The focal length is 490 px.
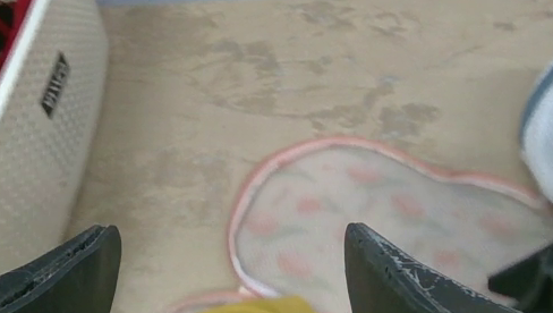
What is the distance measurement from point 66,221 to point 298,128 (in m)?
0.23

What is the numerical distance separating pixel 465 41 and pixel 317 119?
0.20 meters

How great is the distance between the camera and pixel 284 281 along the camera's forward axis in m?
0.40

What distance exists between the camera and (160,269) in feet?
1.32

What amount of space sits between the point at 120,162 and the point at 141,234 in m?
0.08

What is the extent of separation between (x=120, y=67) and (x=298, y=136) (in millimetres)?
213

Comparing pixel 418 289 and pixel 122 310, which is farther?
pixel 122 310

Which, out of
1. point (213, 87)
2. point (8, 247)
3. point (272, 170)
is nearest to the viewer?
point (8, 247)

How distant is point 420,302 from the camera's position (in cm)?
8.8

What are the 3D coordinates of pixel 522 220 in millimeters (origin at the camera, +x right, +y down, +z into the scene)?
(209, 54, 422)

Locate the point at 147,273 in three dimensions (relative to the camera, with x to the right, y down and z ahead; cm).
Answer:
(-10.7, 9.7, 40.0)

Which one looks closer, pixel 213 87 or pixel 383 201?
pixel 383 201

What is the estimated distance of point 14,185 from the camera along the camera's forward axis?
322 millimetres

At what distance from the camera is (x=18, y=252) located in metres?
0.34

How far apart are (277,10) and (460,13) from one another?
0.686 feet

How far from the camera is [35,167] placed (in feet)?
1.14

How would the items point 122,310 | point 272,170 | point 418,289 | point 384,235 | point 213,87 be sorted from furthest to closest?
point 213,87 → point 272,170 → point 384,235 → point 122,310 → point 418,289

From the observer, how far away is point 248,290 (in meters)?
0.39

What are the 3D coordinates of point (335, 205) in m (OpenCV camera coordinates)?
(0.052, 0.043, 0.432)

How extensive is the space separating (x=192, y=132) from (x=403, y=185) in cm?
20.6

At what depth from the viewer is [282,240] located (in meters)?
0.41

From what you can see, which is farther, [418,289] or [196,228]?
[196,228]

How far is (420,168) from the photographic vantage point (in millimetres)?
452
